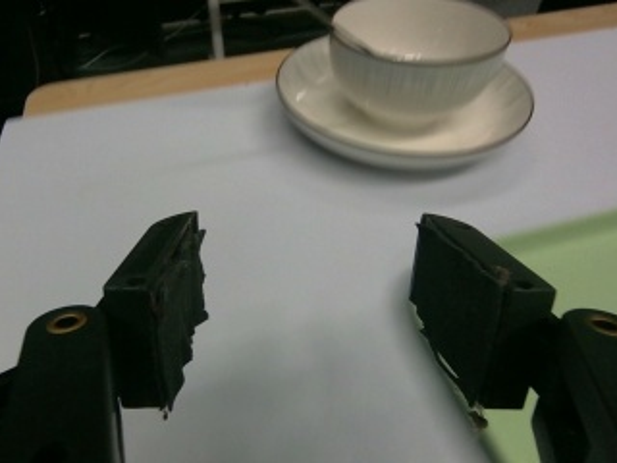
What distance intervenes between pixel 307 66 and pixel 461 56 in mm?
116

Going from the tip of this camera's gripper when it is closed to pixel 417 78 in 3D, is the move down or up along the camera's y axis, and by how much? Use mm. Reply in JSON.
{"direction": "up", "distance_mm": 98}

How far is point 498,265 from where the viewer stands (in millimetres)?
80

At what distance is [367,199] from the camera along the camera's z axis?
27.1cm

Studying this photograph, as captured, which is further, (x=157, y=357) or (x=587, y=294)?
(x=587, y=294)

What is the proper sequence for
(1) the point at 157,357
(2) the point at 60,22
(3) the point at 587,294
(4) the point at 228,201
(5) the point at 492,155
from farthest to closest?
(2) the point at 60,22 → (5) the point at 492,155 → (4) the point at 228,201 → (3) the point at 587,294 → (1) the point at 157,357

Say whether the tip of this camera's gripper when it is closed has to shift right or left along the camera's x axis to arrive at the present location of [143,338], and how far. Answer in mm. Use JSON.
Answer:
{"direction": "left", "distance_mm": 28}

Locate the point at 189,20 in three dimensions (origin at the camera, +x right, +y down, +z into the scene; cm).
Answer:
(-53.5, -95.3, 183.8)

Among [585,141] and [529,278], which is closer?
[529,278]

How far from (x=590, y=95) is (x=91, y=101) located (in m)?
0.44

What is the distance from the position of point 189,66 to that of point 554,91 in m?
0.34

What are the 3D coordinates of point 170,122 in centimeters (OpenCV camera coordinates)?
(-10.9, -8.6, 32.1)

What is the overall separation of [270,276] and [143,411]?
9.0cm

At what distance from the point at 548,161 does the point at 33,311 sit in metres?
0.34

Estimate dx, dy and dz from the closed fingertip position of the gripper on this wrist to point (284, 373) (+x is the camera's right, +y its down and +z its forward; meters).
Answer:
(-0.010, 0.057, 0.076)

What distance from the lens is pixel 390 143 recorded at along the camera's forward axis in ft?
0.98

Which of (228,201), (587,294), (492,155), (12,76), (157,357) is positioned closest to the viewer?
(157,357)

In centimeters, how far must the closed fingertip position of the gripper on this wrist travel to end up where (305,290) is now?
11.1

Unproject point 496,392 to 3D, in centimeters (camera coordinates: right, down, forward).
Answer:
(3.4, 3.0, 8.0)

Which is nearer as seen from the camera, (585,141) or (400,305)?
(400,305)

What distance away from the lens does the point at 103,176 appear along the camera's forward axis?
27.5 centimetres

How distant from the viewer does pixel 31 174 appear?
274 millimetres

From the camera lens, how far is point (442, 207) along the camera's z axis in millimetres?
270

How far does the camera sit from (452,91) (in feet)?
0.87

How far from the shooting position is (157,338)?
71 mm

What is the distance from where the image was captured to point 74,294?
0.695 ft

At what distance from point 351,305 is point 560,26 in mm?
500
